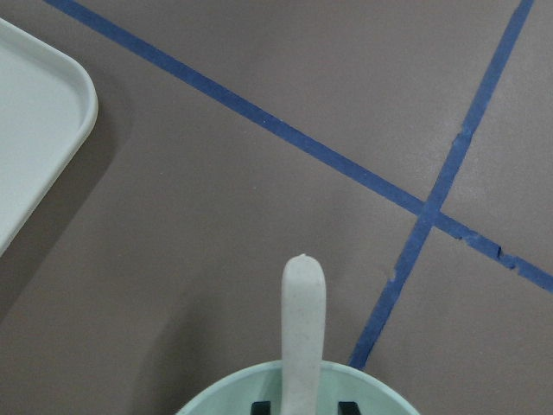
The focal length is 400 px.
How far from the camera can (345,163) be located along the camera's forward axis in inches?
9.75

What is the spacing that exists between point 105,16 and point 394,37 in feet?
0.612

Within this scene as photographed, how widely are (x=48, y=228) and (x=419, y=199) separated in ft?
0.715

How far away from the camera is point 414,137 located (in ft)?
0.834

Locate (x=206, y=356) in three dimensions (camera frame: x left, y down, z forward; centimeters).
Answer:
(3.8, 8.1, 22.2)

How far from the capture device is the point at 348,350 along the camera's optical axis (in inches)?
8.93

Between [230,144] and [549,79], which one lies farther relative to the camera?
[549,79]

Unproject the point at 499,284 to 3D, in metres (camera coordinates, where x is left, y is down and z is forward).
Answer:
(-0.135, 0.046, 0.242)

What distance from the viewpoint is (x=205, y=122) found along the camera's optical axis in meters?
0.246

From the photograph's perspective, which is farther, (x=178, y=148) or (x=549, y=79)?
(x=549, y=79)

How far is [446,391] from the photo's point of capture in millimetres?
228

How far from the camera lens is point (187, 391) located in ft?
0.713

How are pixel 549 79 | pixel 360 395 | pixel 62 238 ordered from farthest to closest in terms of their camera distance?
pixel 549 79 → pixel 62 238 → pixel 360 395

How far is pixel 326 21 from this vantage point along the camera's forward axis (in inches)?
10.41

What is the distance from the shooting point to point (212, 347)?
0.223m

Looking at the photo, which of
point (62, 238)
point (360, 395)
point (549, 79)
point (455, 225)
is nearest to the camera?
point (360, 395)

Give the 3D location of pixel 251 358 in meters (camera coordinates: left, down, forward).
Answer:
(0.014, 0.083, 0.223)

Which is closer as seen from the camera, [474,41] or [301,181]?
[301,181]

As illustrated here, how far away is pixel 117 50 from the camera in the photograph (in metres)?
0.249

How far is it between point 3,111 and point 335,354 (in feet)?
0.779

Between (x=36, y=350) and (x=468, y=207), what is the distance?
0.860 ft

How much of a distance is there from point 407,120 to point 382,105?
1.9cm

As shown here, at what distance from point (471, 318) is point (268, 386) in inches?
5.18
